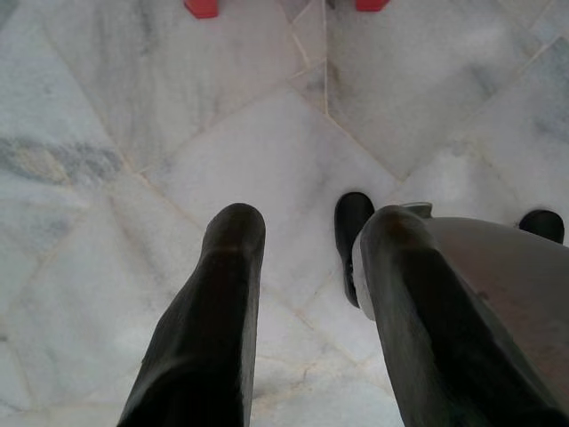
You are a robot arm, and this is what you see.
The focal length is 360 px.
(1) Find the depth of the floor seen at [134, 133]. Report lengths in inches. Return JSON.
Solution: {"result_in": 25.3}
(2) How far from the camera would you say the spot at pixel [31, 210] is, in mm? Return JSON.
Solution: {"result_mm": 673}
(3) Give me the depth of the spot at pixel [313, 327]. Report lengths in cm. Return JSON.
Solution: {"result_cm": 64.7}
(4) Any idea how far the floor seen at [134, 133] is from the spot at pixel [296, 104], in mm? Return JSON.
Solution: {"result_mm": 292}
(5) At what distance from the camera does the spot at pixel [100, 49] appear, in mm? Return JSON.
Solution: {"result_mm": 634}
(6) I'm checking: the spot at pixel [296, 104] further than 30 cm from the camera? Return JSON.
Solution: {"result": true}
